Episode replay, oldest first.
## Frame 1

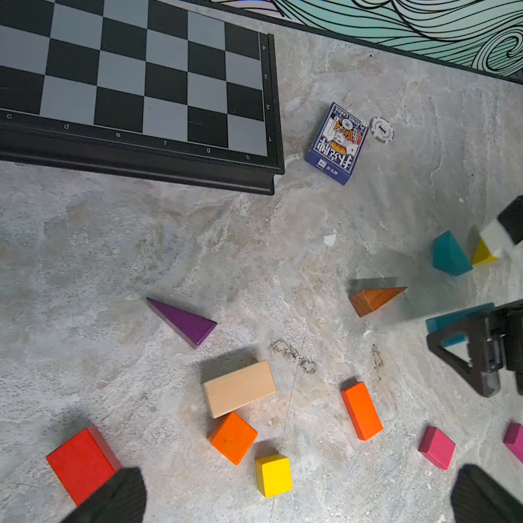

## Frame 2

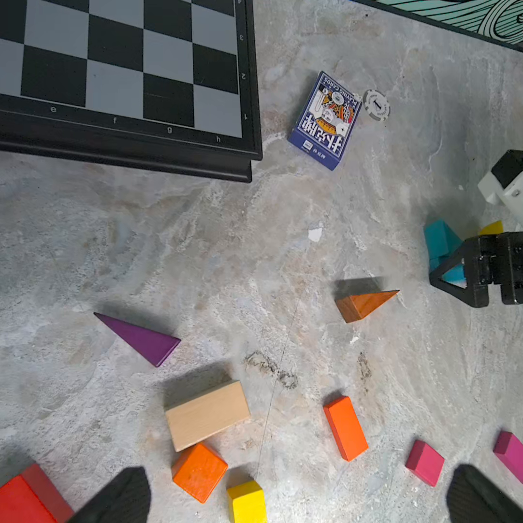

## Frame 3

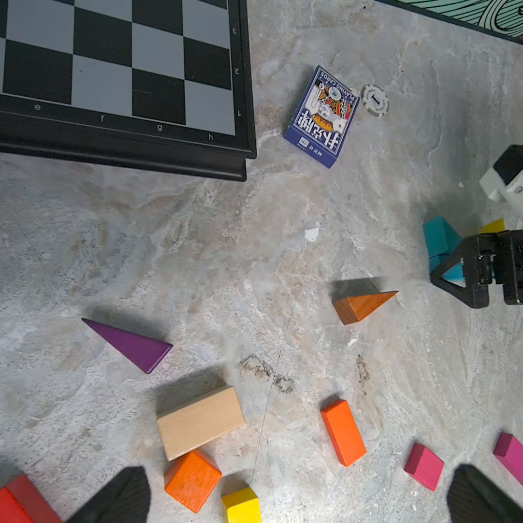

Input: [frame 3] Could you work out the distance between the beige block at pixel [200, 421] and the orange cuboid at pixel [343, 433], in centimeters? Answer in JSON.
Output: {"estimate_cm": 13.1}
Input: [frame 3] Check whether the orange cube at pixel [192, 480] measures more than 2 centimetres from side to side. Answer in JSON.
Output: {"estimate": true}
